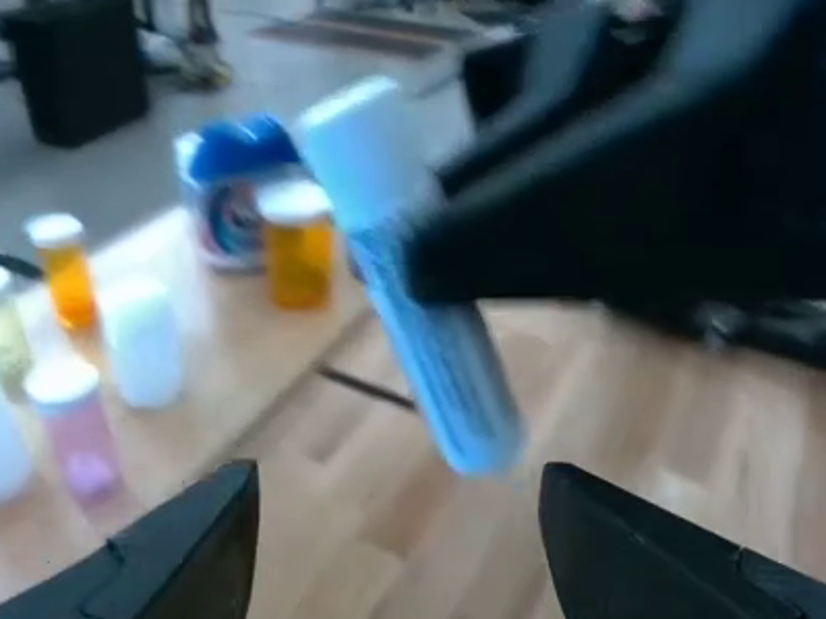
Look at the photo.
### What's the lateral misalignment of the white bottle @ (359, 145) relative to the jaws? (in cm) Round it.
1 cm to the left.

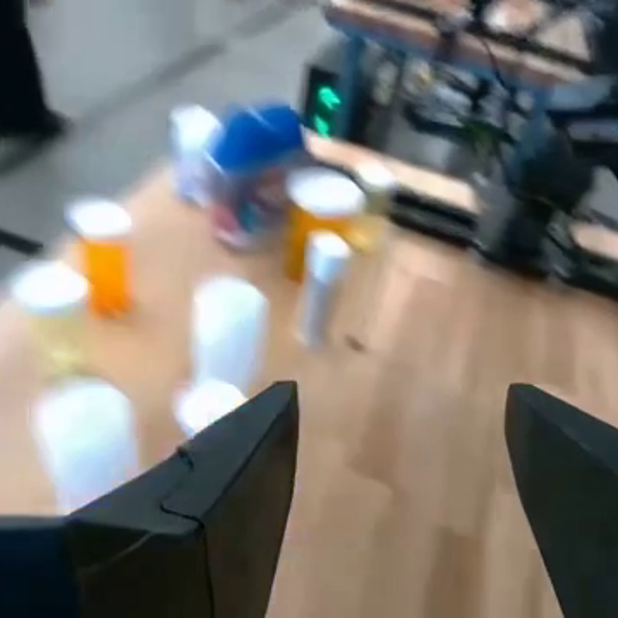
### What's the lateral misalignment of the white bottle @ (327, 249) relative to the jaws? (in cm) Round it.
3 cm to the left.

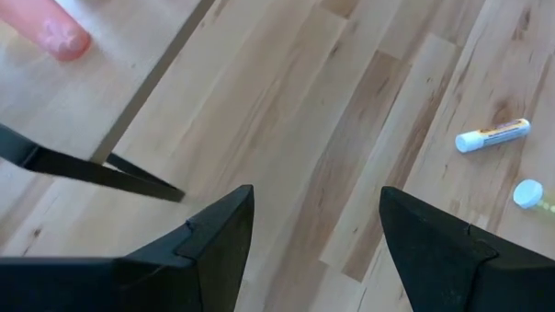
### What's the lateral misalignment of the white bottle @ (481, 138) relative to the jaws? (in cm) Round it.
17 cm to the right.

